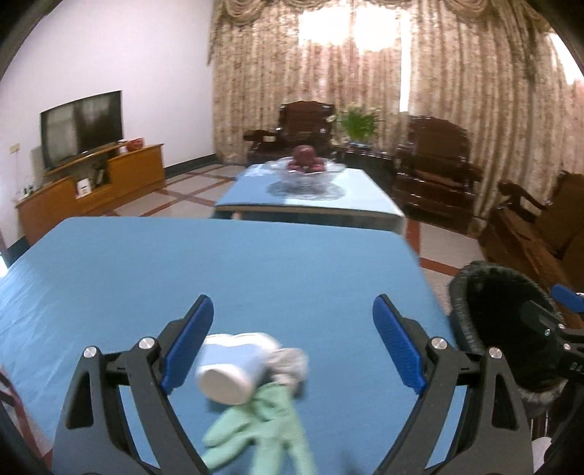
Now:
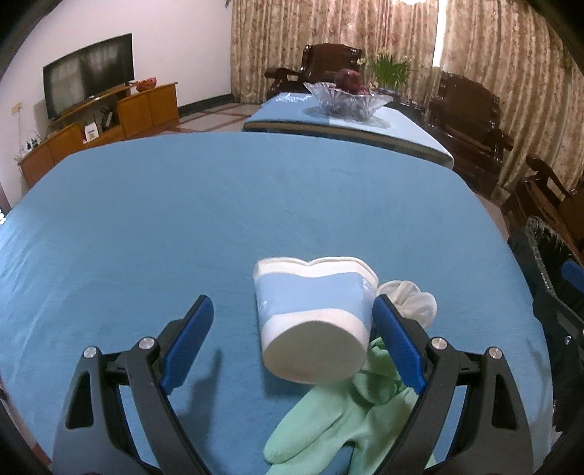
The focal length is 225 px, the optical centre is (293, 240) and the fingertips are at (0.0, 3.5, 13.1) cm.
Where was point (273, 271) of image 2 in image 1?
[209, 343]
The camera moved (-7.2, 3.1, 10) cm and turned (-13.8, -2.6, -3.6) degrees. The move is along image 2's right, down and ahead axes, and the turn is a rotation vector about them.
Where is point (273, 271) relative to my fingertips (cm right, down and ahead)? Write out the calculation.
Same point in image 1: (209, 343)
Lens distortion: too large to triangulate
Depth ≈ 13.7 cm
Right of the camera = (x - centre x) · depth / focal length = (273 - 293) · 13.7 / 225 = -1.2 cm
Down from the camera = (y - centre y) · depth / focal length = (271 - 240) · 13.7 / 225 = 1.9 cm
From the fingertips = (right, down, depth) - fingertips = (-1.2, 1.9, 13.7) - (0.0, 3.5, 13.1) = (-1.2, -1.6, 0.6) cm
If I closed now, would that point be between the fingertips? maybe
